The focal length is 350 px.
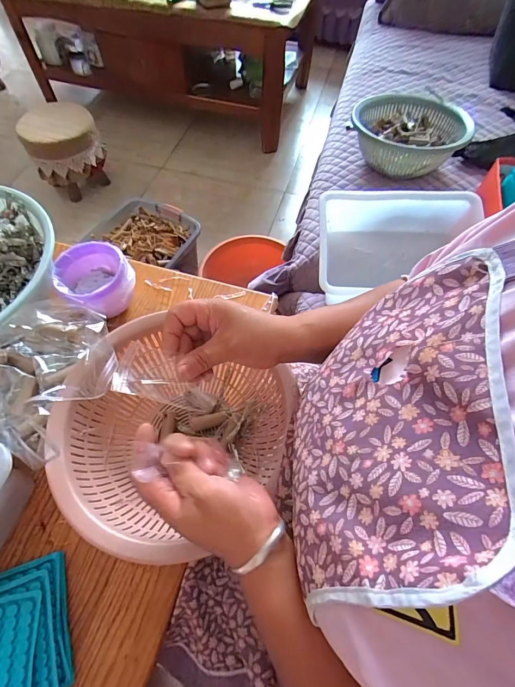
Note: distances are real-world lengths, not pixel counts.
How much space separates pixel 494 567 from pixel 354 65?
1531 mm

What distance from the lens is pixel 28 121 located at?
4.100 ft

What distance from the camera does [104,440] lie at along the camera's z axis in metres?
0.457

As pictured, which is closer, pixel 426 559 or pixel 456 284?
pixel 426 559

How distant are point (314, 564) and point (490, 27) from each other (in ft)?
5.690

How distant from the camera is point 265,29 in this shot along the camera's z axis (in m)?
1.261

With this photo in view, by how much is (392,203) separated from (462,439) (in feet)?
2.170

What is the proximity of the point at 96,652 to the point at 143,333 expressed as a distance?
370 mm

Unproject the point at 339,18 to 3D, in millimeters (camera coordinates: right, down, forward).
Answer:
(434, -1724, 1834)

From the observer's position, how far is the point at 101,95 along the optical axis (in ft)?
5.491

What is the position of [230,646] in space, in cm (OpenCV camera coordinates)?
(-3.2, 35.8, 40.9)

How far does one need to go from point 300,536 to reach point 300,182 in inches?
62.52

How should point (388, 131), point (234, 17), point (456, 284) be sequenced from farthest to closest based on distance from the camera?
point (234, 17)
point (388, 131)
point (456, 284)

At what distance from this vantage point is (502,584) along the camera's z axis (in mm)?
136

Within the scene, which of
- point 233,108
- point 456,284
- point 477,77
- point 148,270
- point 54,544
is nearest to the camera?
point 456,284

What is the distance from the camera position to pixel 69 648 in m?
0.388

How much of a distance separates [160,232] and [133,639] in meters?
1.018

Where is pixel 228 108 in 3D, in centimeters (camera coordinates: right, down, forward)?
(-13.0, -104.9, 154.2)

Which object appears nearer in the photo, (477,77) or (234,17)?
(477,77)

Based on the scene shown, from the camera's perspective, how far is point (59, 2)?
4.423ft

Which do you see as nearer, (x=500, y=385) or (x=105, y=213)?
(x=500, y=385)

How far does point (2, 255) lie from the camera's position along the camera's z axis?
1.710 feet

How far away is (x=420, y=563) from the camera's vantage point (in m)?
0.172
